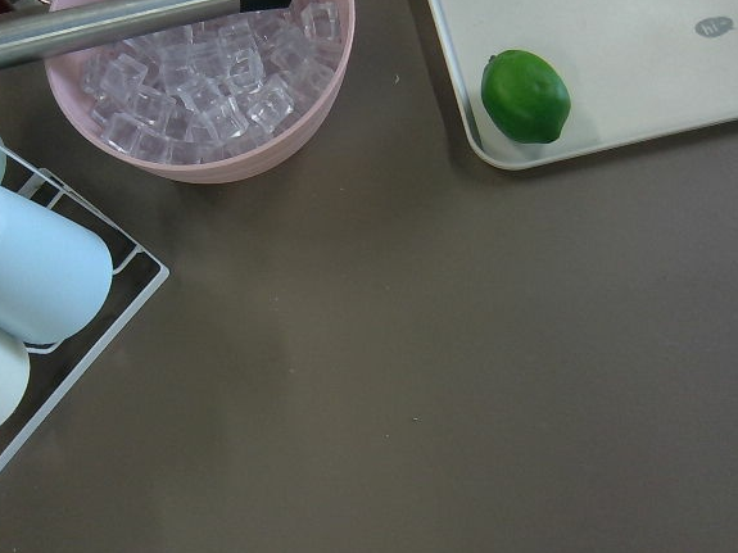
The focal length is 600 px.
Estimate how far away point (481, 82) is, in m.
0.420
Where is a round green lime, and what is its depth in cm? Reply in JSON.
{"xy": [528, 98], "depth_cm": 39.4}
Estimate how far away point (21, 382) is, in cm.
34.0
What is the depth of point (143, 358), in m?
0.426
